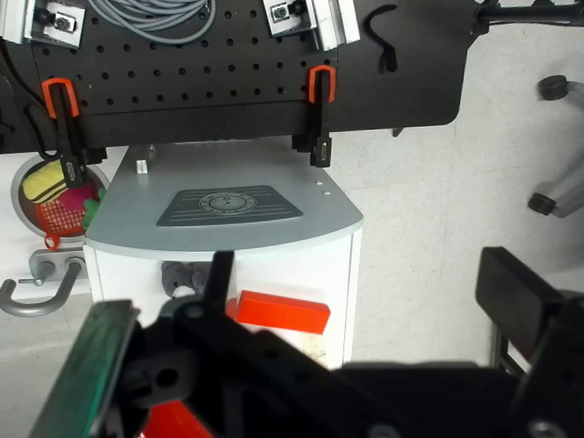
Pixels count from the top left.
Q1. What's the 3D distance the point at (352, 167) to the point at (558, 306)? Roughly is fine. Tell me briefly.
A1. They're about 1165 mm apart.

Q2. Tell me how far into the scene the point at (315, 257) sits, measured from the camera. Roughly is fine. Tell me briefly.
A2. The depth is 431 mm.

Q3. For the point at (92, 389) and the point at (352, 167), which is farther from the camera? Tell me briefly.
A3. That's the point at (352, 167).

Q4. Is the point at (353, 197) in excess of 910 mm from the lens?
A4. Yes

